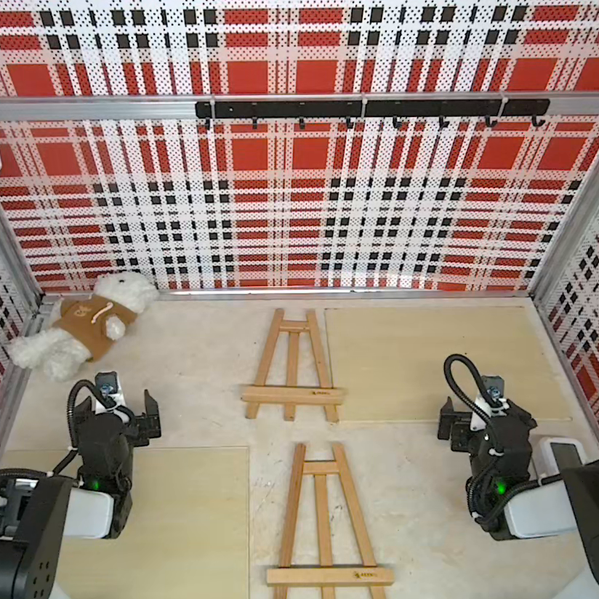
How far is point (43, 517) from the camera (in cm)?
49.1
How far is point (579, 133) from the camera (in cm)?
97.2
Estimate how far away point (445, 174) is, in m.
1.055
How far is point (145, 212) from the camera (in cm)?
111.7
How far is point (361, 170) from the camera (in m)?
1.045
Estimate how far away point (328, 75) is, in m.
0.894
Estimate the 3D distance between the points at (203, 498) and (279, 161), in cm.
64.5
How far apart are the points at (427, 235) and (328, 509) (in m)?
0.643
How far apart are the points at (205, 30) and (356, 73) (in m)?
0.256
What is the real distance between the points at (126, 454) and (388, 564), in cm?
44.9
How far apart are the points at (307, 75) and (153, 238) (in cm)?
48.1
